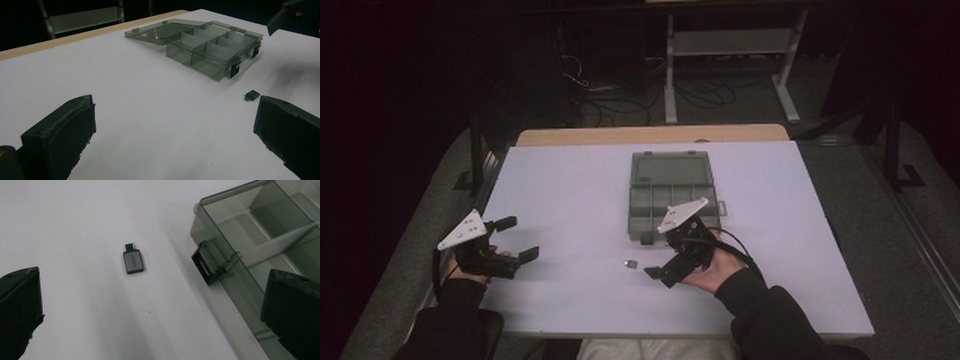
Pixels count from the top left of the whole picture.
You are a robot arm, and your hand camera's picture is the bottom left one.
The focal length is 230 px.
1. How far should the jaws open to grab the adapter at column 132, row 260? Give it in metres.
Close to 0.015 m.
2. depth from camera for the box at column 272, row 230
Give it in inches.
I'd say 7.5 in.
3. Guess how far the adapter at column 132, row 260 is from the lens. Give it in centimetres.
Roughly 18.4 cm from the viewpoint.
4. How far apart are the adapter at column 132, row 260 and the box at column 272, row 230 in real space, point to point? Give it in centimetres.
Approximately 12.2 cm.
